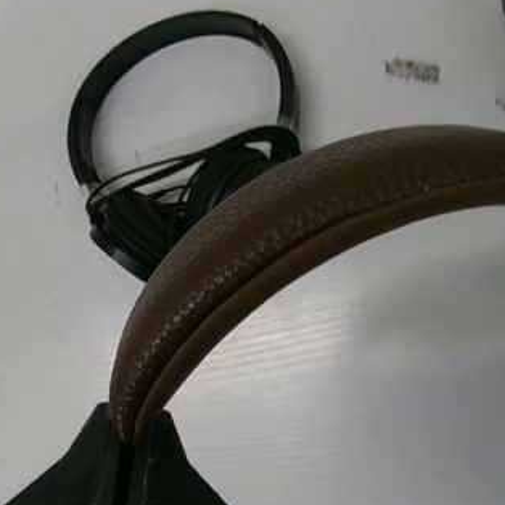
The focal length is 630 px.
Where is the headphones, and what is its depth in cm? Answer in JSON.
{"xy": [137, 225], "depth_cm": 35.5}
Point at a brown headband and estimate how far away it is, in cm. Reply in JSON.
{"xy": [359, 188], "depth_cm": 10.6}
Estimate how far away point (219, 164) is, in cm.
33.8
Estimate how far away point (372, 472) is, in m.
0.372
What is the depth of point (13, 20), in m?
0.454
